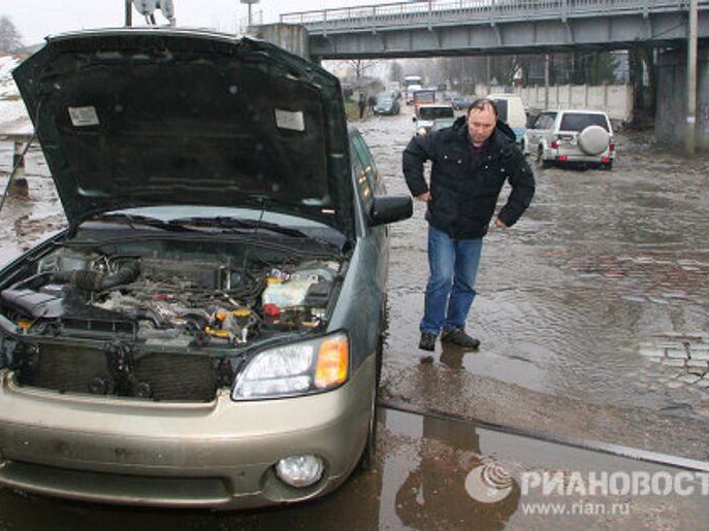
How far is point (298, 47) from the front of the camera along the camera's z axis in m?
38.3

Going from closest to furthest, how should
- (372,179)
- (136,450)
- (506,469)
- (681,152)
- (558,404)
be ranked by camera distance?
1. (136,450)
2. (506,469)
3. (558,404)
4. (372,179)
5. (681,152)

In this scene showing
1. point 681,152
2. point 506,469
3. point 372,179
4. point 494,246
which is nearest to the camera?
point 506,469

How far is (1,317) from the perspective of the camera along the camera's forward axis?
3.04 meters

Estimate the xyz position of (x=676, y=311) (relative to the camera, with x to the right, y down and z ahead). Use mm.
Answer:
(2823, 407, 6181)

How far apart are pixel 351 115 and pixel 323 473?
180 ft

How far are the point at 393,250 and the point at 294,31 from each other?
32.5m

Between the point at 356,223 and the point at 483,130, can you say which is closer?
the point at 356,223

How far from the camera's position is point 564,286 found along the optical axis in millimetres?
7060

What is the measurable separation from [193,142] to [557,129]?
16.8 m

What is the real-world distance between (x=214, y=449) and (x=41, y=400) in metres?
0.71

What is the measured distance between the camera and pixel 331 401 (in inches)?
105

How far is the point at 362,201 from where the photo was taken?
13.6 feet

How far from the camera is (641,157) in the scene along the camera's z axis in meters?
24.5

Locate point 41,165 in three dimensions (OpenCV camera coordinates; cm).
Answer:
(-836, -268, 1893)

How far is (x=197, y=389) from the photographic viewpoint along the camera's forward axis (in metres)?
2.71

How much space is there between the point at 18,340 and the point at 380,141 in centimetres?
2913

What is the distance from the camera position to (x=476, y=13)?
32.6 metres

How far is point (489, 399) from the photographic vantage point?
433 centimetres

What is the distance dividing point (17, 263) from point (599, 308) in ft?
15.6

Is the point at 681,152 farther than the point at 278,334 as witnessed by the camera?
Yes

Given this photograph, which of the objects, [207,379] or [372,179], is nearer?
[207,379]

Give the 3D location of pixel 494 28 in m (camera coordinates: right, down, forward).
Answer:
(6.40, -10.82, 32.19)
